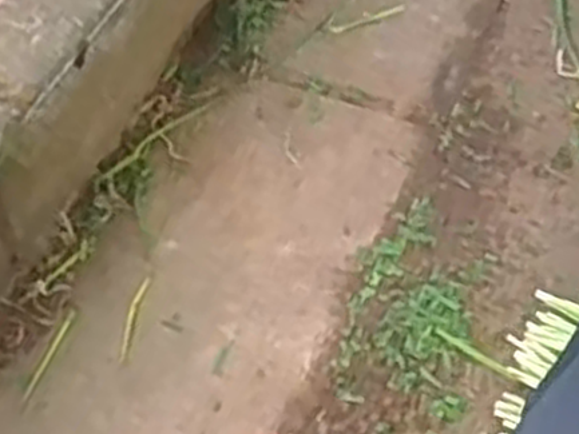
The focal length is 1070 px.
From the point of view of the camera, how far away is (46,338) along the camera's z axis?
0.805 meters

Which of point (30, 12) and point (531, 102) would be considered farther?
point (531, 102)

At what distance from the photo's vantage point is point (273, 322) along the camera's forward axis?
31.98 inches

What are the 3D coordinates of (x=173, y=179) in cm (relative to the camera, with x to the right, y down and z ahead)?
(-9.6, -3.1, 89.1)

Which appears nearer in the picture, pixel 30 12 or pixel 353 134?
pixel 30 12

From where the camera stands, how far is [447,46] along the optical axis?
38.19 inches

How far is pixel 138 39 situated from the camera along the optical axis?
34.89 inches

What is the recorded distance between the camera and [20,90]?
2.546 feet

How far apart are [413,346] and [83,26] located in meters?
0.348

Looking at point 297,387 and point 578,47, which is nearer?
point 297,387

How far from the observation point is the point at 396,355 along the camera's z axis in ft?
2.584

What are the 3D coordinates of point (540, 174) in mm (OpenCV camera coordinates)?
(210, -35, 881)

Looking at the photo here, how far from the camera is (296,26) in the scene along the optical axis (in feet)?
3.236

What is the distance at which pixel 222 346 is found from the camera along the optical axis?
2.630 ft

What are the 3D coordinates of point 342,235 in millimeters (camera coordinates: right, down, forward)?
(43, 15, 855)

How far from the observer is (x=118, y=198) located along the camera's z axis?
0.883 meters

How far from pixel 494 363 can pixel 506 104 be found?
255 millimetres

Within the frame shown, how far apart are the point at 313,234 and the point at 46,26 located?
0.262m

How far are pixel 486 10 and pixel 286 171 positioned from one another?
0.266 meters

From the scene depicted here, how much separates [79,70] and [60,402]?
24.7cm

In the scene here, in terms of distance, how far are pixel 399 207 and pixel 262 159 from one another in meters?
0.123
